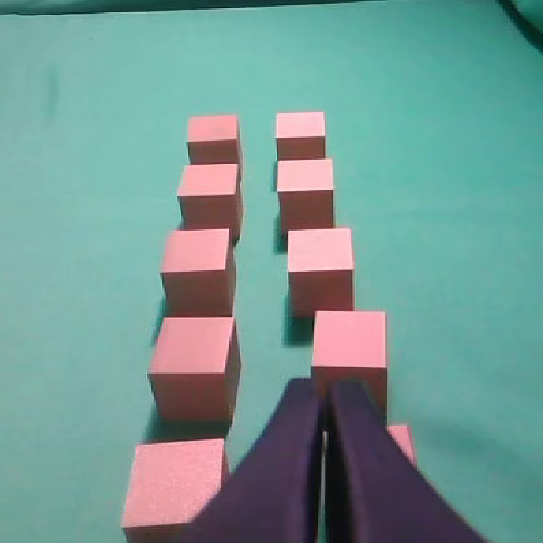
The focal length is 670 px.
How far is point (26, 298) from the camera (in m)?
0.316
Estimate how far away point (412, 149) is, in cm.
40.9
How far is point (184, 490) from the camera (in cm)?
20.6
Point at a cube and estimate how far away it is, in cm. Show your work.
Location: (319, 261)
Opposite edges: (288, 272), (353, 270)
Apparent size = sqrt((353 - 288)^2 + (272 - 270)^2) = 65 px
Actual size ≈ 2.7 cm
Distance from the camera = focal length * actual size / apparent size = 670 * 2.7 / 65 = 27.8 cm
